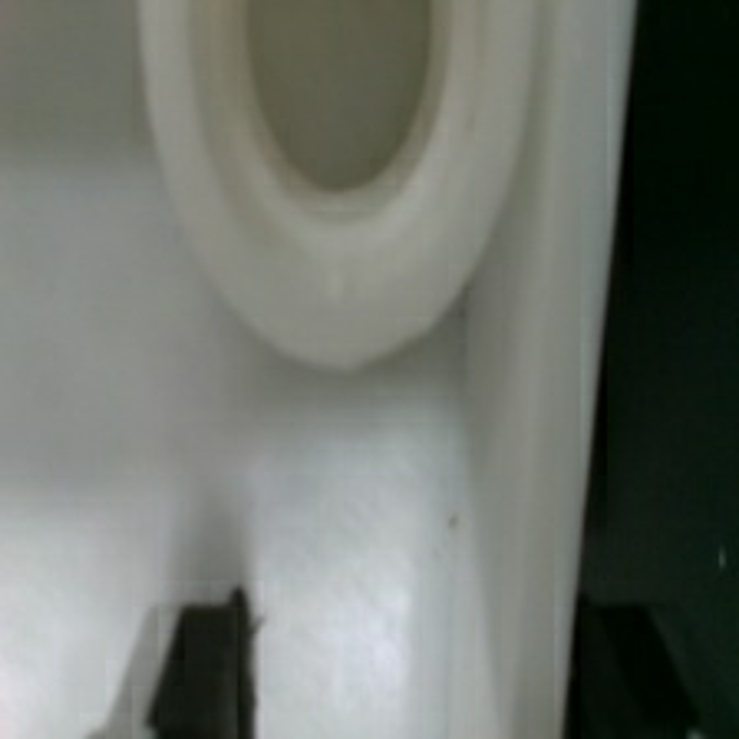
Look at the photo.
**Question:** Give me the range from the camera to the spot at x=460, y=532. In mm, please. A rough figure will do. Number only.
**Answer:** 92

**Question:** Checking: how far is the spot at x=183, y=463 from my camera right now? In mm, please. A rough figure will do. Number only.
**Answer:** 84

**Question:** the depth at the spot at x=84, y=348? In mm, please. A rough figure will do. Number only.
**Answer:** 78

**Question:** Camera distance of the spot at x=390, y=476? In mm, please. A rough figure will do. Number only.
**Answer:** 88

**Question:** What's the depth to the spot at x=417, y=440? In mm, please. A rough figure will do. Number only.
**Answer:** 88

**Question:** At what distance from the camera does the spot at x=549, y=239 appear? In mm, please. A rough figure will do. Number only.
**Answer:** 78

